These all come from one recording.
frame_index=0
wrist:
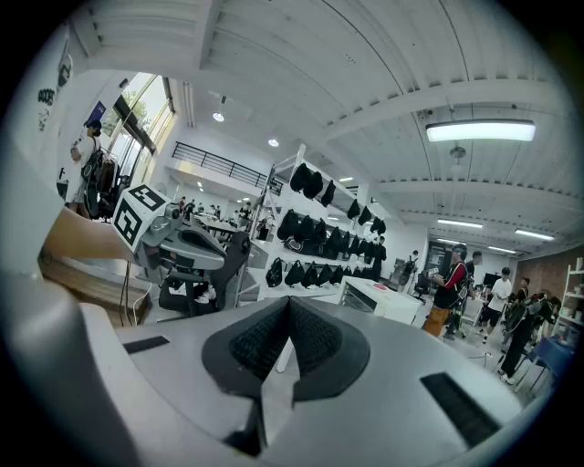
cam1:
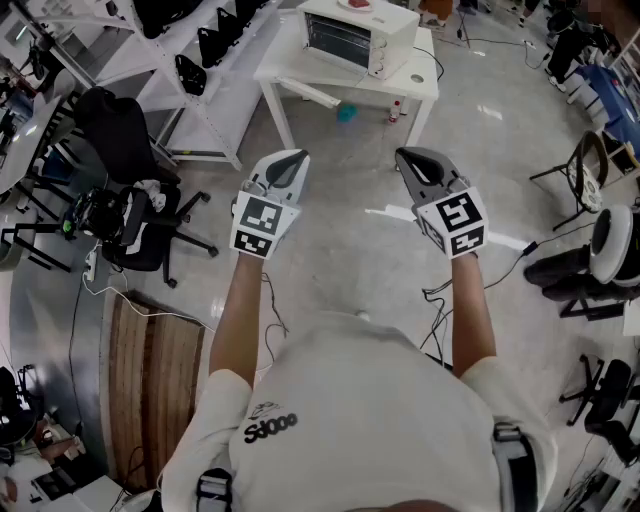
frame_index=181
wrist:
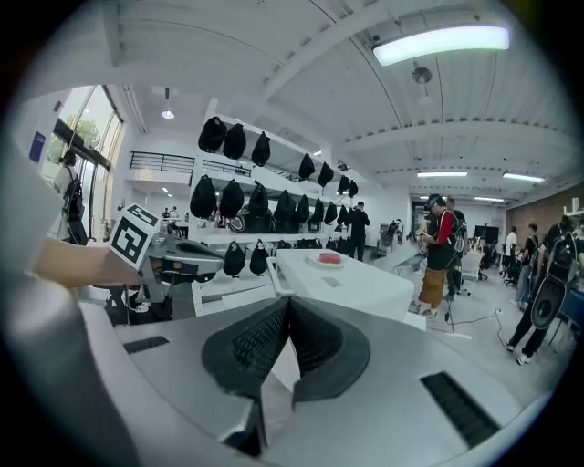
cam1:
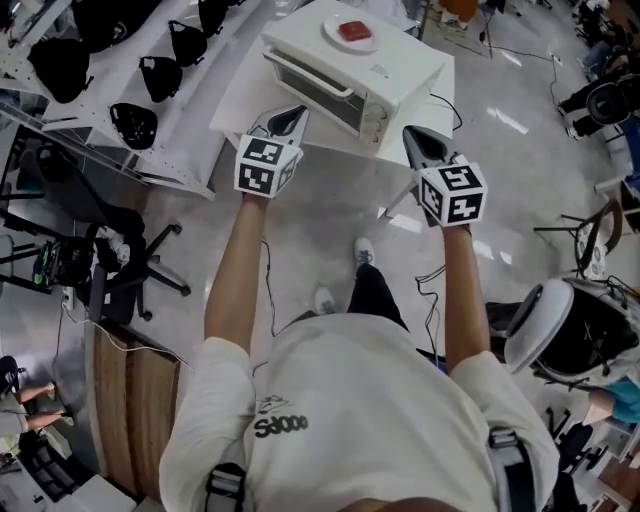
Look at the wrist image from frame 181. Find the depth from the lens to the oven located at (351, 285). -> Along the camera's viewing axis, the oven located at (351, 285) is 0.9 feet out.
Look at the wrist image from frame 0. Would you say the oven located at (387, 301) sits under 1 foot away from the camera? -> No.
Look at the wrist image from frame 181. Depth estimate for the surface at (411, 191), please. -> The distance between the lens and the surface at (411, 191) is 14.6 feet.
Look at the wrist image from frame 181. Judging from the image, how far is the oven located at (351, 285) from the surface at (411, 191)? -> The oven located at (351, 285) and the surface at (411, 191) sit about 21.2 feet from each other.
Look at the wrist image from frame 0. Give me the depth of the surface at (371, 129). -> The surface at (371, 129) sits 5.2 feet from the camera.
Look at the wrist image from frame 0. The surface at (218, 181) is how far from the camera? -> From the lens, the surface at (218, 181) is about 20.0 feet away.
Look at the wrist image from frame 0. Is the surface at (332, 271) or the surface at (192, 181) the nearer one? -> Between the surface at (332, 271) and the surface at (192, 181), the one more in the foreground is the surface at (332, 271).
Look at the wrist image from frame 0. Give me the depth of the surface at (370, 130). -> The distance from the camera to the surface at (370, 130) is 5.4 feet.
